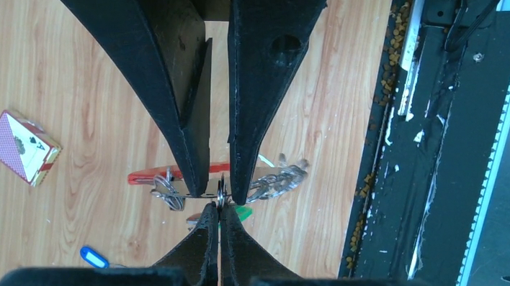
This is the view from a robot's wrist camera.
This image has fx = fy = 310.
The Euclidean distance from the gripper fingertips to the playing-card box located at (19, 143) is 39.5 cm.
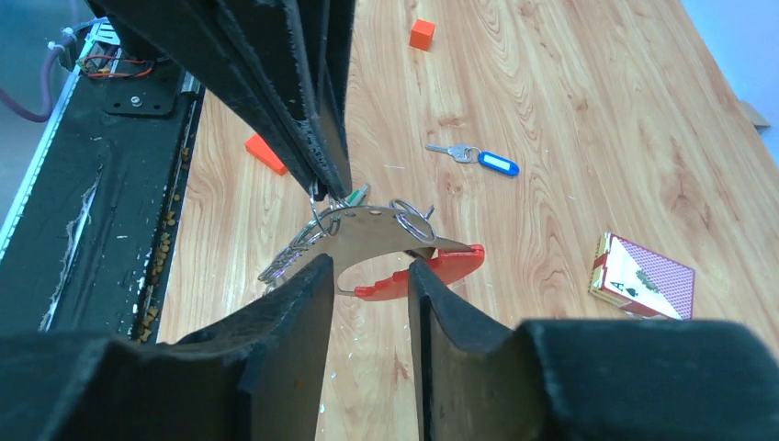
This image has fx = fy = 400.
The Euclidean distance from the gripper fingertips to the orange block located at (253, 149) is 30.3 cm.
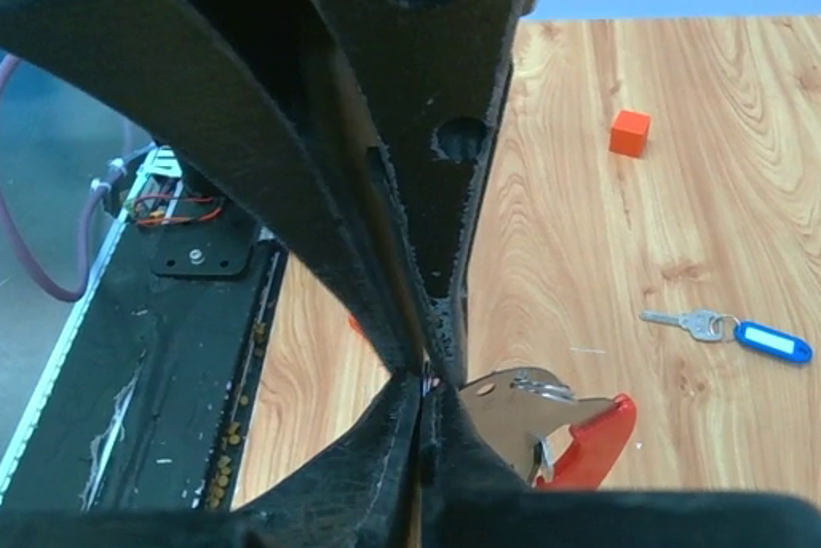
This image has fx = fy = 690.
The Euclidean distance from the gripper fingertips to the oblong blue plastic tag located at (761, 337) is 35.1 cm.
